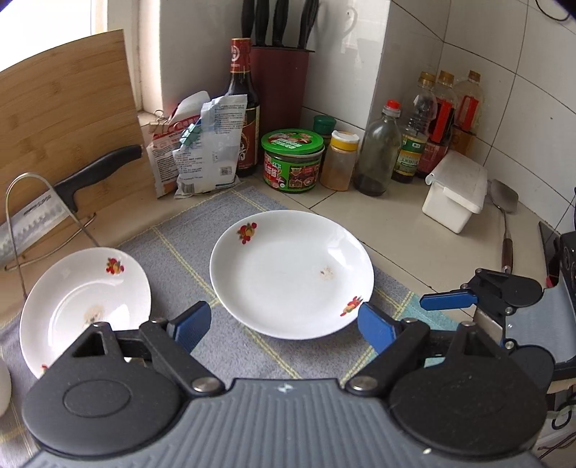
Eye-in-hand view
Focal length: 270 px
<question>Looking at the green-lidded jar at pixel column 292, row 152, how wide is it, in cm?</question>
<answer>9.3</answer>
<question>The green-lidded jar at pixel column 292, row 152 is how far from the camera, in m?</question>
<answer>0.392</answer>
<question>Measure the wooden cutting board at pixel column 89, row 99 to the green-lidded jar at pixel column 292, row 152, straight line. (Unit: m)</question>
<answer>0.313</answer>
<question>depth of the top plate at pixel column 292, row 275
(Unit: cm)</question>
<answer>32.1</answer>
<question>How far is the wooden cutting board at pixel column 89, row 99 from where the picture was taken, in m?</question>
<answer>0.246</answer>
